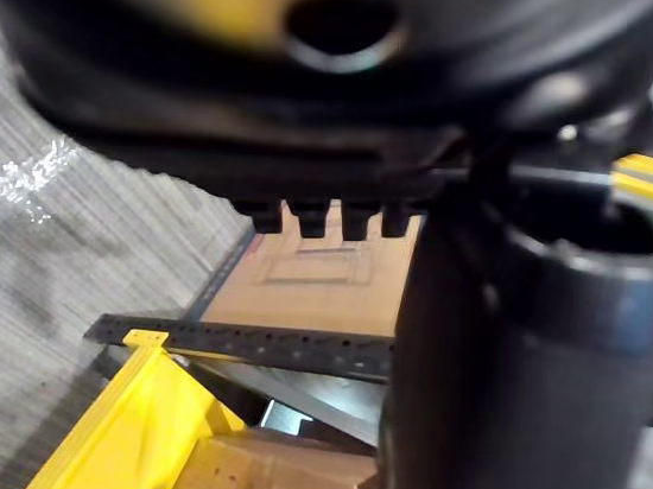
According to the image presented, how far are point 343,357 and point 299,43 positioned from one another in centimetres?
40.1

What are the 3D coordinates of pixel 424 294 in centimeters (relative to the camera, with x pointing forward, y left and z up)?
(6.2, -1.7, -0.9)

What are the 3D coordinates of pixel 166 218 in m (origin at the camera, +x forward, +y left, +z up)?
(0.881, 0.388, 0.060)

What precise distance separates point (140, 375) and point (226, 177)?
637 mm

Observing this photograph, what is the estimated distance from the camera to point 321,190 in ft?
0.24

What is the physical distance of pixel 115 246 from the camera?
0.78 meters

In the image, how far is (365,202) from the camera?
9.2cm

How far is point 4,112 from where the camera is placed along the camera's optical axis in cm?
63.5

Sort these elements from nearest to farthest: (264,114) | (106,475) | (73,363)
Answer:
1. (264,114)
2. (106,475)
3. (73,363)

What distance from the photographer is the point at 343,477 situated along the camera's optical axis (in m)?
0.45

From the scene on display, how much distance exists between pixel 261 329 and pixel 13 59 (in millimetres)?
484

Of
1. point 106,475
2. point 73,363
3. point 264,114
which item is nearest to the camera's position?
point 264,114

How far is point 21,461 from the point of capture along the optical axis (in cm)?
61.1

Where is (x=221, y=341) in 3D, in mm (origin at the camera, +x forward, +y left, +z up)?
(531, 157, -147)

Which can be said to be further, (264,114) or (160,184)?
(160,184)

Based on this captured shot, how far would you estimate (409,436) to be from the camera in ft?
0.20

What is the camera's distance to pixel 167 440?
61.7cm

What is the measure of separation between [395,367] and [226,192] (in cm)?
5.3

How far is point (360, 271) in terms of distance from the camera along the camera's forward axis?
2.205 ft

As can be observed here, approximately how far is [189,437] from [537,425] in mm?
729

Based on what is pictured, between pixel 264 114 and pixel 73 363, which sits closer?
pixel 264 114

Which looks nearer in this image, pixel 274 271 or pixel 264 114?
pixel 264 114

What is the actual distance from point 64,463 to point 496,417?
66.5 cm
